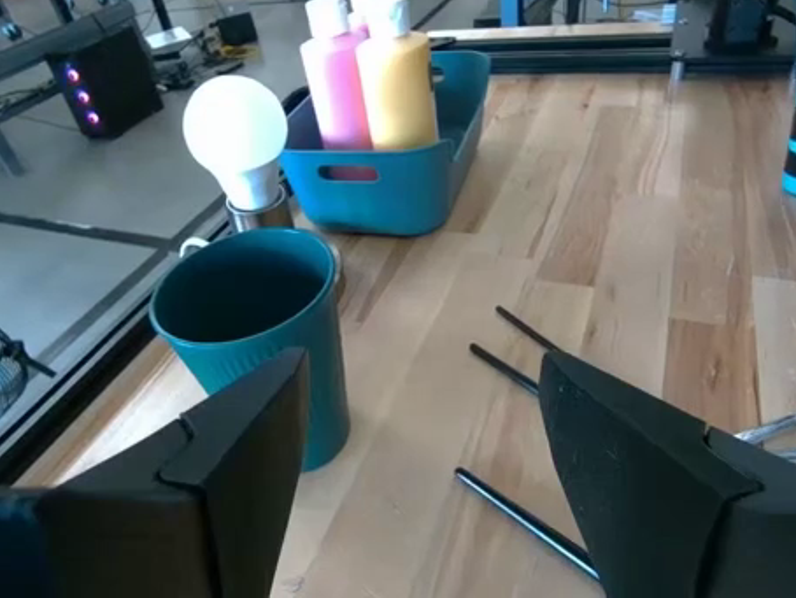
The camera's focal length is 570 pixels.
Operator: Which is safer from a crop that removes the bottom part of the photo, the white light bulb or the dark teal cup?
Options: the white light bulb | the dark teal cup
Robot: the white light bulb
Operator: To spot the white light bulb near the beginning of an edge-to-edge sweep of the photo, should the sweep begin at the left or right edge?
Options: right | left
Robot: left
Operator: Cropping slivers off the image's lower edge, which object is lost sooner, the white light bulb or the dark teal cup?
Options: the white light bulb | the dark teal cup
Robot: the dark teal cup
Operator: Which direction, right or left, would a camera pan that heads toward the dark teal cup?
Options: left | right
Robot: left
